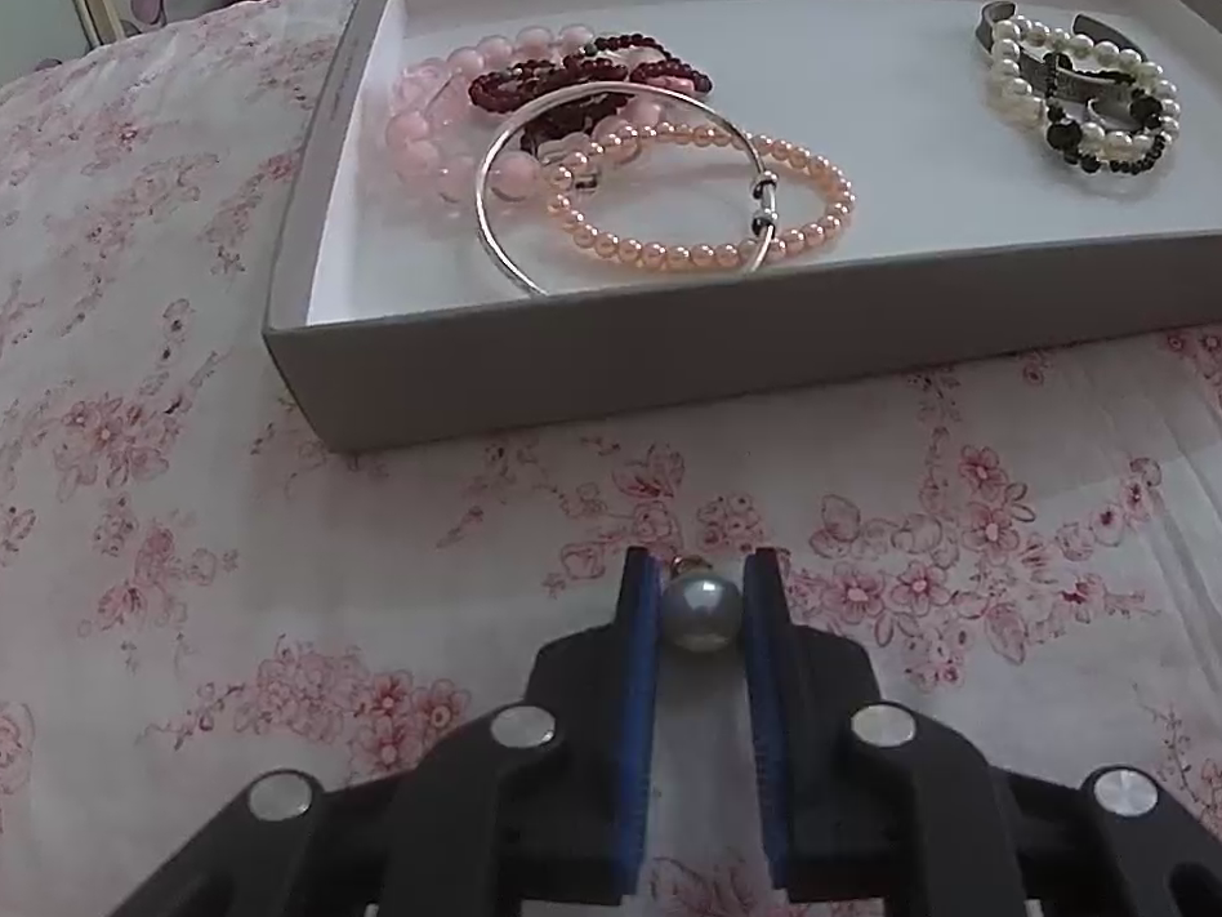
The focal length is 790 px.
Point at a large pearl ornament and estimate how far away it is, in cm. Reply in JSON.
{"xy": [700, 605], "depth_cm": 12.0}
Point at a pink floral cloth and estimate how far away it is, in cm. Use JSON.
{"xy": [98, 559], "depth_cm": 12.4}
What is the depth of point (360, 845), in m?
0.063
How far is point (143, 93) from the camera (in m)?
0.244
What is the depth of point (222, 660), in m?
0.115
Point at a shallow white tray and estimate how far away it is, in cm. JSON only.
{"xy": [829, 23], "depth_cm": 25.8}
